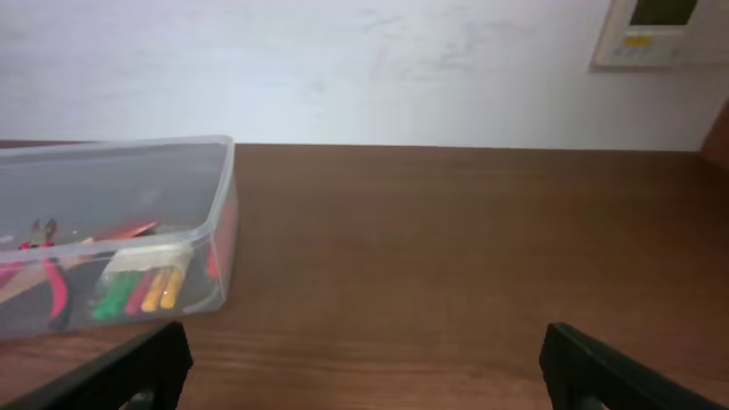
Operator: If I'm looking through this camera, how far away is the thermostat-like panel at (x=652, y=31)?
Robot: about 20.2 inches
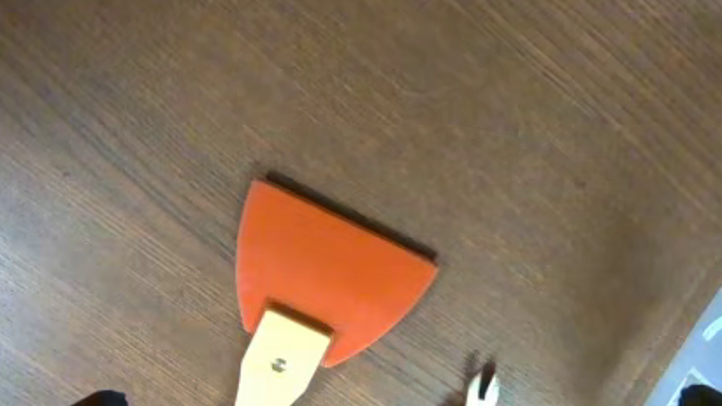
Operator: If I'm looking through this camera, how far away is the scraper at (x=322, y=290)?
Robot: about 10.9 inches
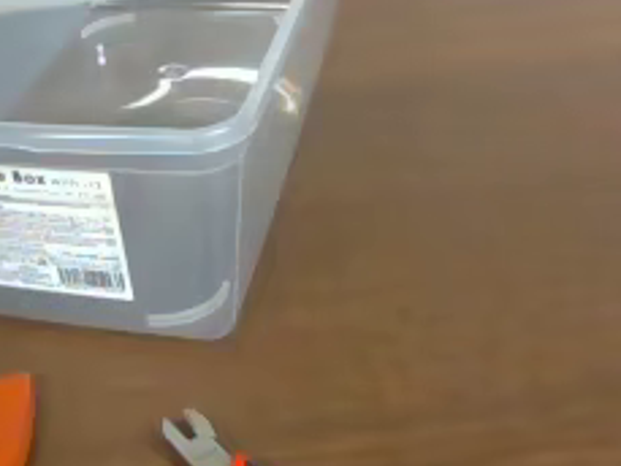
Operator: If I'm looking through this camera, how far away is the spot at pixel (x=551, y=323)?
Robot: about 13.8 inches
